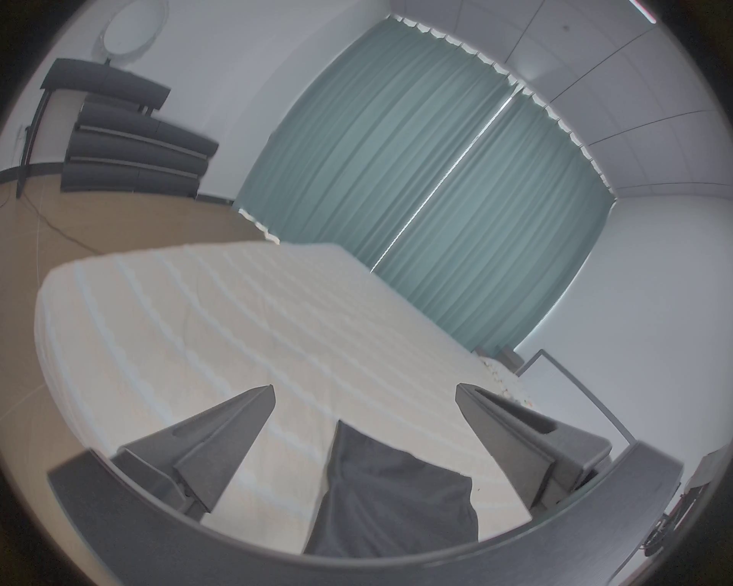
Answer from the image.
The range from the camera to the spot at pixel (251, 161) is 1.571 m.
The spot at pixel (320, 351) sits 0.396 m from the camera.
The spot at pixel (431, 202) sits 1.517 m from the camera.
